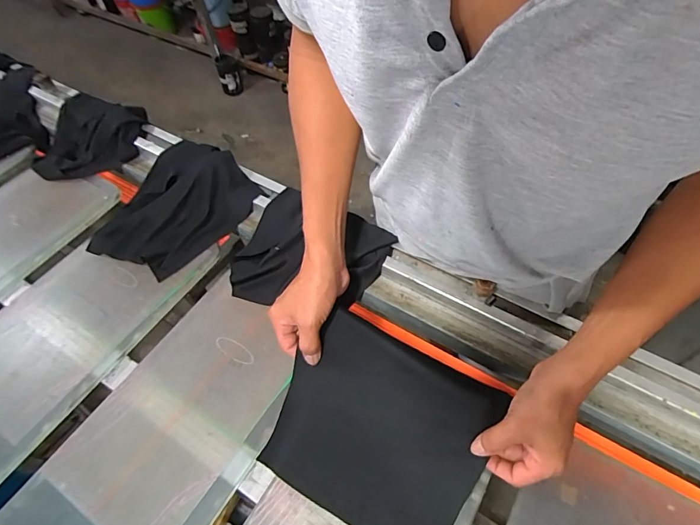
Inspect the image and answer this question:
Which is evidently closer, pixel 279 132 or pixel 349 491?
pixel 349 491

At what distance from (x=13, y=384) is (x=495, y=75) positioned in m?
0.609

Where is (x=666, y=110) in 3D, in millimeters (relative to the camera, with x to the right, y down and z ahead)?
(158, -76, 192)

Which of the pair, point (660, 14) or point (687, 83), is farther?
point (687, 83)

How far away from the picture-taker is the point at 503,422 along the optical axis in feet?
1.279

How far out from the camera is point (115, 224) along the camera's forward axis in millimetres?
648

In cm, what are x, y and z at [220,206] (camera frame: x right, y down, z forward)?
(-19.2, -8.5, 63.9)

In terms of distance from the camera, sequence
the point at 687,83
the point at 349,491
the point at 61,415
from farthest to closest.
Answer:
the point at 61,415, the point at 349,491, the point at 687,83

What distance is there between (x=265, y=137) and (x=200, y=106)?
1.369ft

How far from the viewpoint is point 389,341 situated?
0.472 meters

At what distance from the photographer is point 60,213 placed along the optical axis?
0.676 metres

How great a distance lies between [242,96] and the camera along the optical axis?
6.694ft

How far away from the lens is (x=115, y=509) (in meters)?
0.435

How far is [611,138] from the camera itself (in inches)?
8.56

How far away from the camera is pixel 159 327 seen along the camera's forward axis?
22.38 inches

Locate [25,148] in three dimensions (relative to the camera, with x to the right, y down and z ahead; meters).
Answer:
(-0.563, -0.200, 0.771)

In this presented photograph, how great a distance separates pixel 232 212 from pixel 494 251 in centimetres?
42.2

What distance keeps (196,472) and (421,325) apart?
0.305 m

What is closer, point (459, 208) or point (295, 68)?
point (459, 208)

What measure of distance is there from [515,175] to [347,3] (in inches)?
6.21

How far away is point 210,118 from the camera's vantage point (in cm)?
198.8

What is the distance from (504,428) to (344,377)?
0.591ft

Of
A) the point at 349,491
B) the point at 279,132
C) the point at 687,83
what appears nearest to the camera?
the point at 687,83
